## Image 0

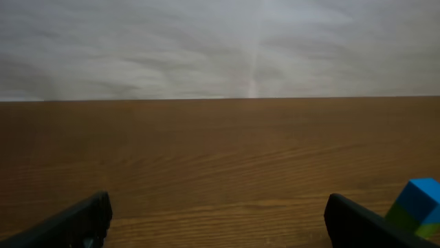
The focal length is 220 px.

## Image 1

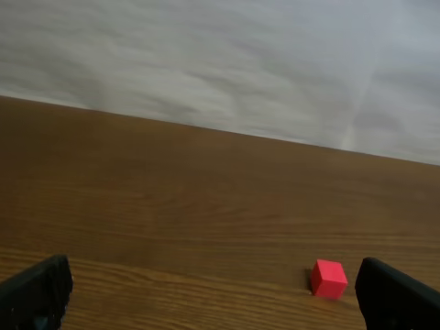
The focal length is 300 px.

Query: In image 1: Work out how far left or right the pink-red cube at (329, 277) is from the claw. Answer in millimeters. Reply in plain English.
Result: Approximately 110 mm right.
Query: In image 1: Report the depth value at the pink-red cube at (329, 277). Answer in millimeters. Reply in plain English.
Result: 296 mm or so.
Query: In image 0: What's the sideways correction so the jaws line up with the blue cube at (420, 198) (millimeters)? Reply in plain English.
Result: 162 mm right or so.
